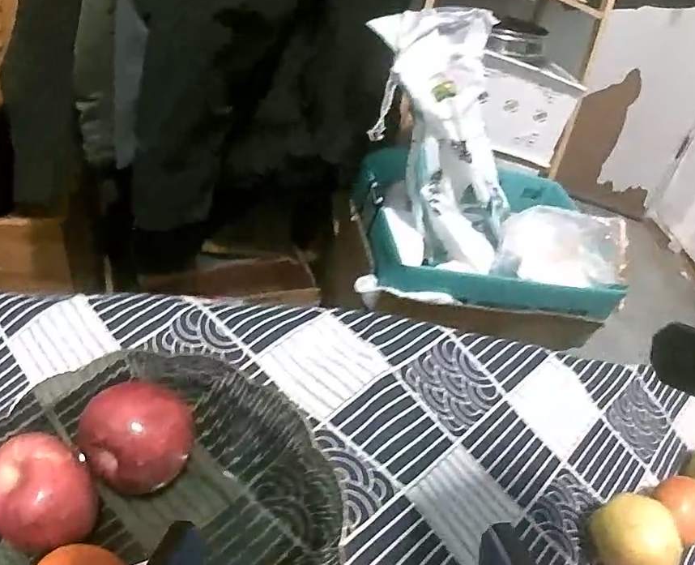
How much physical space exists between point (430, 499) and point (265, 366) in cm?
15.2

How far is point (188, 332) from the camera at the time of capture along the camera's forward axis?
0.371m

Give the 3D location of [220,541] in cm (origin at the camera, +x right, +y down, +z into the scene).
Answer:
(-7.8, 15.3, 26.2)

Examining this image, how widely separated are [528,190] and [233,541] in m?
0.717

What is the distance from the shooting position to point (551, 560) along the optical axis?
0.295 m

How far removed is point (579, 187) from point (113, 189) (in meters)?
1.675

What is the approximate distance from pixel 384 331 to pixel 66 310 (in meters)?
0.260

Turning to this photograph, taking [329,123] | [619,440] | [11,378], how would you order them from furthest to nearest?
[329,123], [619,440], [11,378]

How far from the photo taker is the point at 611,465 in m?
0.376

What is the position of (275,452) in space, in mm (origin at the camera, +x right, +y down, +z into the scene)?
(-45, 104, 292)

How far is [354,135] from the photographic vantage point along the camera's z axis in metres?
0.605

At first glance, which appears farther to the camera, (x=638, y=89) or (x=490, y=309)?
(x=638, y=89)

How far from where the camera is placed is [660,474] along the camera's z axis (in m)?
0.381

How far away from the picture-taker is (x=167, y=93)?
47.0cm

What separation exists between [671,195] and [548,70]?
4.149 ft

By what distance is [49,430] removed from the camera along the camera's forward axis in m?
0.277

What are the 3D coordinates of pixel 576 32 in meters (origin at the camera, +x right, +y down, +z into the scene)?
(0.502, -0.597, 0.942)

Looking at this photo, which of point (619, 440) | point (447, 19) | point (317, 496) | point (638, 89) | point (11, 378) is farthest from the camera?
point (638, 89)

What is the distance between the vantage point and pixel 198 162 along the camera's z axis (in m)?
0.541

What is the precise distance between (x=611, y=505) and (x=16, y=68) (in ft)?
2.438

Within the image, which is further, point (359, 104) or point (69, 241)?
point (69, 241)

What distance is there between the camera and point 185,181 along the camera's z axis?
21.30 inches

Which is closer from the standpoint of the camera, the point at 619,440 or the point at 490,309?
the point at 619,440
